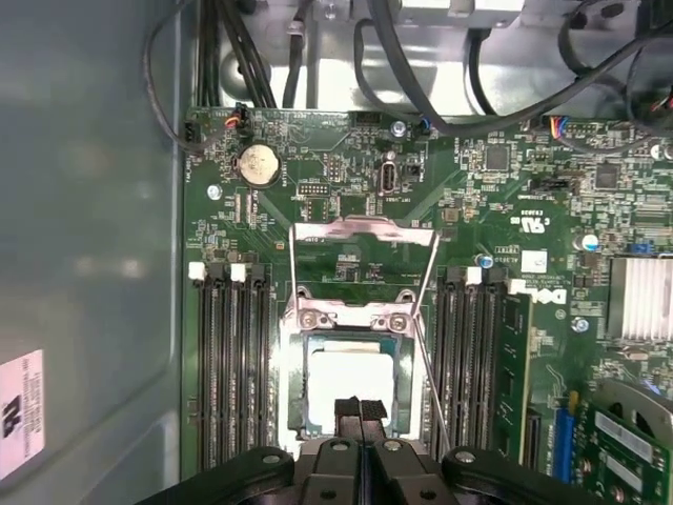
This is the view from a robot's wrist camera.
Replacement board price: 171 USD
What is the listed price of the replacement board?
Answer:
171 USD
what is distance of the cpu near column 347, row 382 to the camera
Answer in a sentence.
Answer:
The depth of the cpu near column 347, row 382 is 8.5 in.
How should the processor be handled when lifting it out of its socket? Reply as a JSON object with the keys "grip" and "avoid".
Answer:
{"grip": "hold it gently by its edges and lift straight up", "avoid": "touching the contacts underneath or the socket pins"}
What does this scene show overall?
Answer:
The view looks down into an open metal computer case holding a green circuit board with a processor socket, memory slots and many small components. Dark cables run across the top, and a black gripper reaches in from the bottom edge toward the processor.
Is the surface at column 115, row 246 farther from the camera than the green motherboard near column 347, row 158, or is it the other way around? Answer in a sentence.
Answer:
Of the pair the surface at column 115, row 246 and the green motherboard near column 347, row 158, the one farther out is the green motherboard near column 347, row 158.
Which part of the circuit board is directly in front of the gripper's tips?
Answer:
The processor in its socket
